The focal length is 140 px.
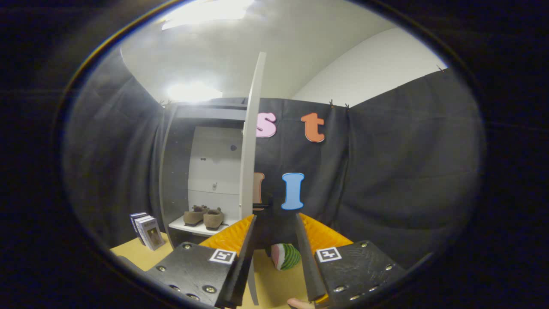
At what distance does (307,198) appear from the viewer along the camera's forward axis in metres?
0.909

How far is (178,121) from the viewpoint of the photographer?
0.518m

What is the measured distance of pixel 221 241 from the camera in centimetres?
8.7

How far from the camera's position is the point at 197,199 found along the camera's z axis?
2.282ft

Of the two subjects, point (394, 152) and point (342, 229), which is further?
point (342, 229)

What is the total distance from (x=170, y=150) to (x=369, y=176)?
104.5 centimetres

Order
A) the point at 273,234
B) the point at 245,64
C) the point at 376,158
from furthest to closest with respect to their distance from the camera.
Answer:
the point at 245,64 > the point at 273,234 > the point at 376,158

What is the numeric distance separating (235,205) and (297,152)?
557 mm

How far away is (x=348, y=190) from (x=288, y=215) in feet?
1.483

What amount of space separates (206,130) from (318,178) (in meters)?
0.819

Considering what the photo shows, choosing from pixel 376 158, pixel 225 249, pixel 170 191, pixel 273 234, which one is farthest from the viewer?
pixel 273 234

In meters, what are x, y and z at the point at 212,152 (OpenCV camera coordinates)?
(-0.389, -0.048, 0.770)

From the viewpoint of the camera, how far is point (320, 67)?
1229 millimetres

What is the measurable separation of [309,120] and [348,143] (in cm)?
34.5

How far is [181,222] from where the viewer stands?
0.462 metres

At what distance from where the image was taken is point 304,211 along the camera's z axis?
89.4 cm

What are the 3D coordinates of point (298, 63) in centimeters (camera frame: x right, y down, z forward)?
(22.8, -125.8, 121.9)

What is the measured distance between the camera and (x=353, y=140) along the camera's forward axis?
0.874 m

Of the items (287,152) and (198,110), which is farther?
(287,152)

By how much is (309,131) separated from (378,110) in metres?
0.513

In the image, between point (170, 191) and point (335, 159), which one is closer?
point (170, 191)

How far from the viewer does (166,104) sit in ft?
3.032

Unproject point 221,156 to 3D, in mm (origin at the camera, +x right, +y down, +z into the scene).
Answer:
(-332, -27, 783)
